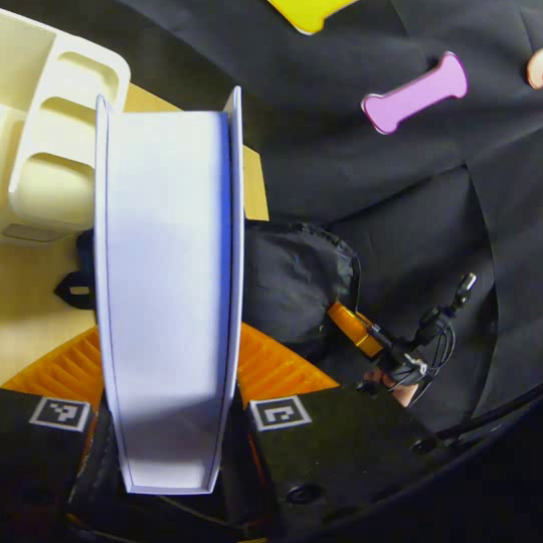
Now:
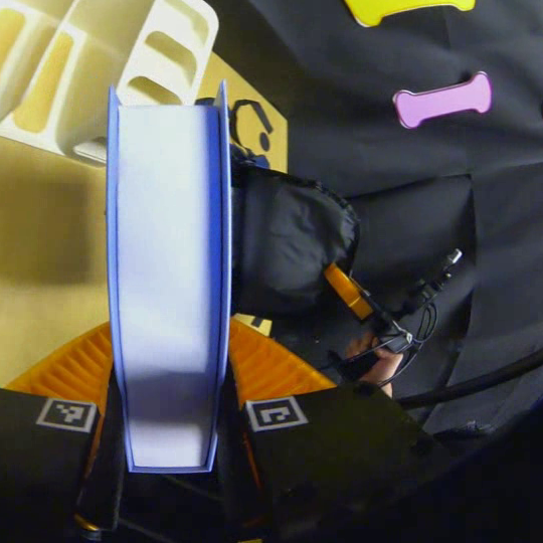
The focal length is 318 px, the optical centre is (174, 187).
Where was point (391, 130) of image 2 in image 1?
[370, 139]
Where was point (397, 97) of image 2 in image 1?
[365, 103]
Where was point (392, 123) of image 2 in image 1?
[369, 131]
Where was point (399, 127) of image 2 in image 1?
[377, 134]
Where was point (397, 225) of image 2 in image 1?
[400, 238]
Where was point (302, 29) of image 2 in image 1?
[241, 53]
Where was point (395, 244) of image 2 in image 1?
[403, 258]
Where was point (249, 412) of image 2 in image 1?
on the gripper
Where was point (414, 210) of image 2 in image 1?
[415, 218]
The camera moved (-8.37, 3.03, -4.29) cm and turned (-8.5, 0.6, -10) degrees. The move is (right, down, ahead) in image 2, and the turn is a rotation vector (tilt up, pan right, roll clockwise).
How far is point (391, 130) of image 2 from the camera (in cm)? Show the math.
Same point in image 1: (370, 139)
Lens distortion: too large to triangulate
Estimated depth: about 73.9 cm
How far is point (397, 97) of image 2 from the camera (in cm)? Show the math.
Same point in image 1: (365, 103)
Lens distortion: too large to triangulate
Estimated depth: about 59.1 cm
